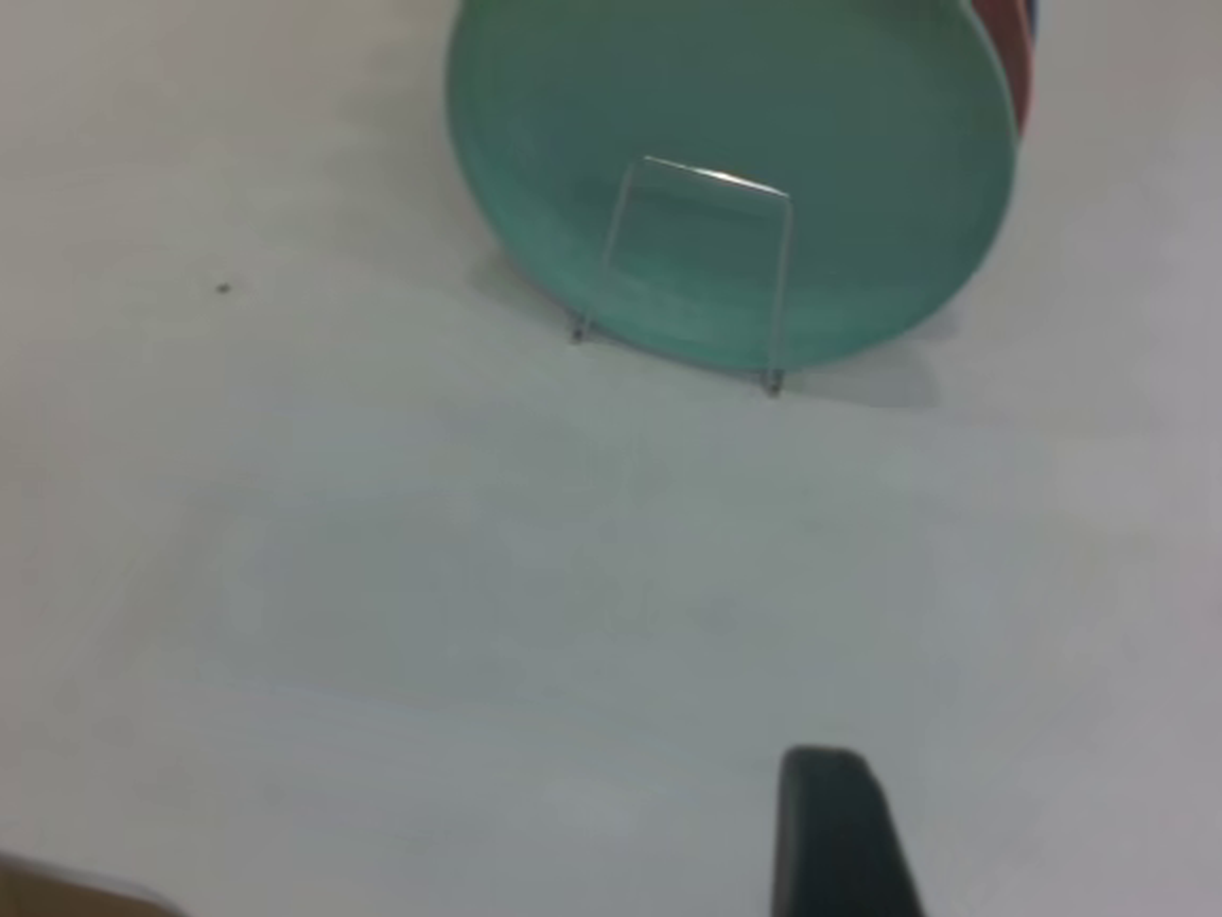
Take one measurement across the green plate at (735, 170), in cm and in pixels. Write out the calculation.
Physical span ≈ 20.5 cm
Edge pixels: (474, 194), (1010, 194)
Span in pixels = 1010 − 474 = 536 px
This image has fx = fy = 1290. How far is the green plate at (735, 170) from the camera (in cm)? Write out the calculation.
Depth = focal length × physical span / span in pixels = 1290 × 20.5 / 536 = 49.3 cm
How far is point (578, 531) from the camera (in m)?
0.494
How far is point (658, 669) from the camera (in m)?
0.466
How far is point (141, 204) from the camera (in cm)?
57.1
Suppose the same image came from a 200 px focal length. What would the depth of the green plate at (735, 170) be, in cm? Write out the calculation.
Depth = focal length × physical span / span in pixels = 200 × 20.5 / 536 = 7.6 cm
